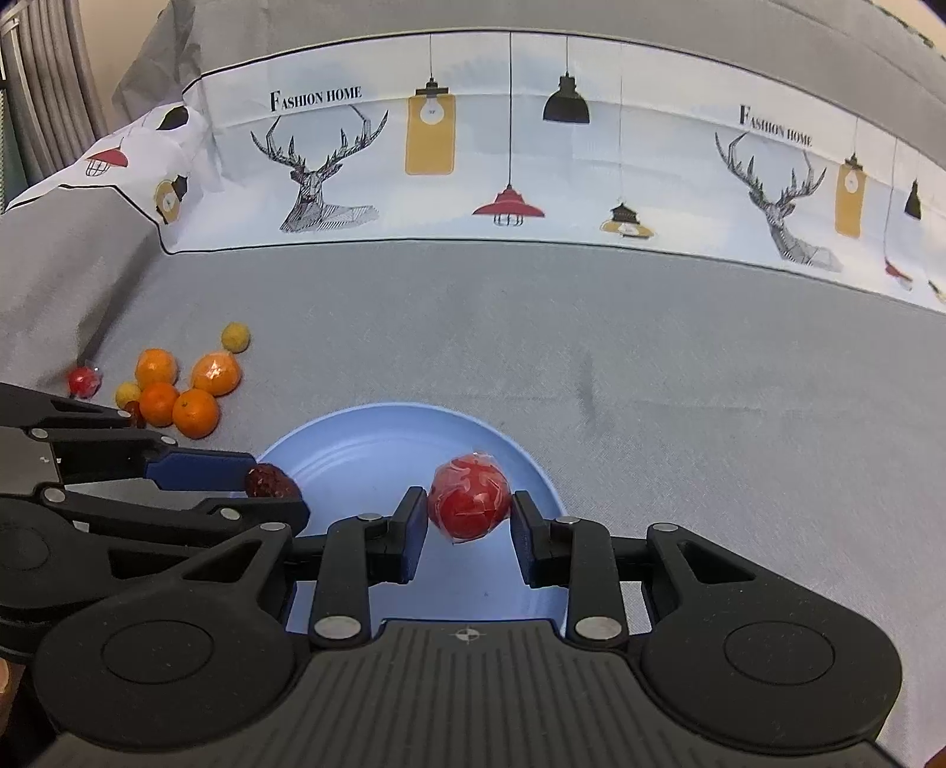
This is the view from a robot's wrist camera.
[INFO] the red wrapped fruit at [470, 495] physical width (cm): 2.7
